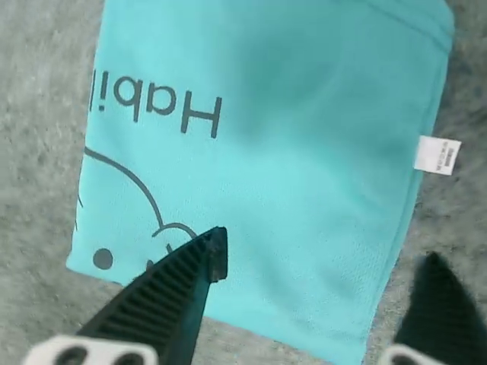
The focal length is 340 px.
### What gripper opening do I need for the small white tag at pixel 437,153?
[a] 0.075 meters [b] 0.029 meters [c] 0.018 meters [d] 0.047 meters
c

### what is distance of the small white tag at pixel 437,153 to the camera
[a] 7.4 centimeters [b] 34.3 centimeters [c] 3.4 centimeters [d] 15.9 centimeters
d

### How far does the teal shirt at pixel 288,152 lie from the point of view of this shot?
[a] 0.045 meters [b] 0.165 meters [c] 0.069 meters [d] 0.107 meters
b

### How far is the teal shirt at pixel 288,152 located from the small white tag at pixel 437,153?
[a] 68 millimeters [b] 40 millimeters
a

